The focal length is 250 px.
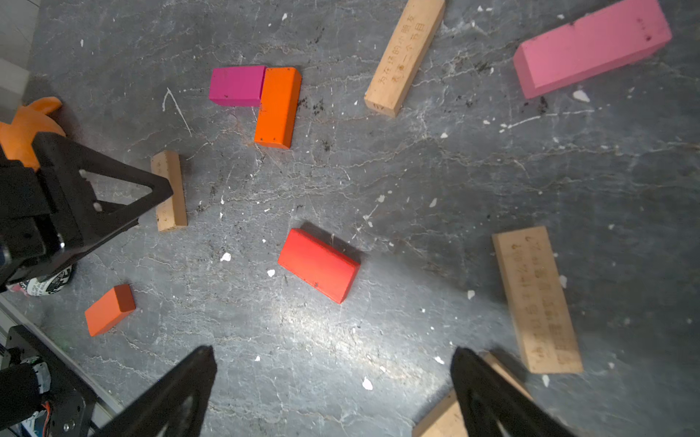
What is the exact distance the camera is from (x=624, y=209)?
0.14m

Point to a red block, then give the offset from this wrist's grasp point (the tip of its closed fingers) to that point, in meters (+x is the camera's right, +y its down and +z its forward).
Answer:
[318,264], offset (-0.015, -0.018, 0.091)

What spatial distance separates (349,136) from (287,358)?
0.18m

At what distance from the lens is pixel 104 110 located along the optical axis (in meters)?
0.31

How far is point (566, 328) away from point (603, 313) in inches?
1.08

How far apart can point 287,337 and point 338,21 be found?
0.25 meters

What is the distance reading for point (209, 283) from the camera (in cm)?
24.0

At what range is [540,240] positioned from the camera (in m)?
0.14

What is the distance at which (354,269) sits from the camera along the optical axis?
178 millimetres

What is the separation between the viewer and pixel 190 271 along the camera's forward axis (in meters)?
0.25

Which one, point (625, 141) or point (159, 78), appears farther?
point (159, 78)

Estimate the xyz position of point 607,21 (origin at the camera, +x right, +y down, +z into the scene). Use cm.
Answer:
(14.9, -10.1, 13.5)

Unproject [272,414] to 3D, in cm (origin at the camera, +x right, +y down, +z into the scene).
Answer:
(-5.5, 15.6, 21.0)

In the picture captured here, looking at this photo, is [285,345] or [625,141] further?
[285,345]

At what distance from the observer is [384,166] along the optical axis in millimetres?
188

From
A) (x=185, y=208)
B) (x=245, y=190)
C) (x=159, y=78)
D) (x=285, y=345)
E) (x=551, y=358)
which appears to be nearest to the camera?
(x=551, y=358)

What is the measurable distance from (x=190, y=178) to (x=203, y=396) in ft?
0.75

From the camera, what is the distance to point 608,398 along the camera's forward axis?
0.14 metres
